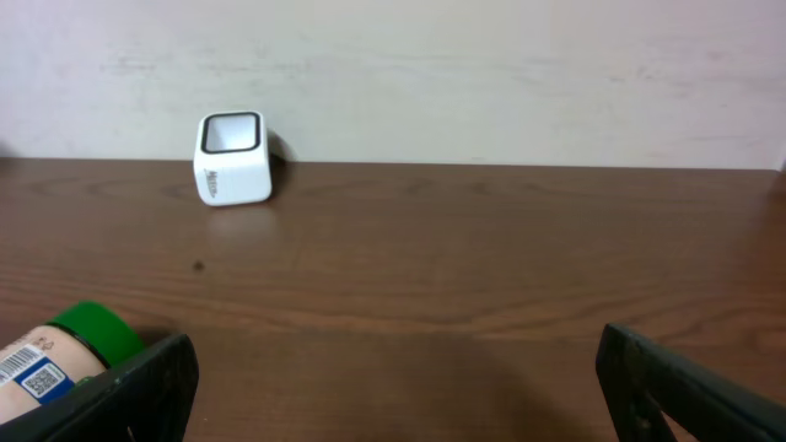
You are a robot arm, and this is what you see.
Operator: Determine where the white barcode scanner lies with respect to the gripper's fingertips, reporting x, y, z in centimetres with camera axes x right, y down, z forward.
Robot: -18.8, -11.2, 37.6
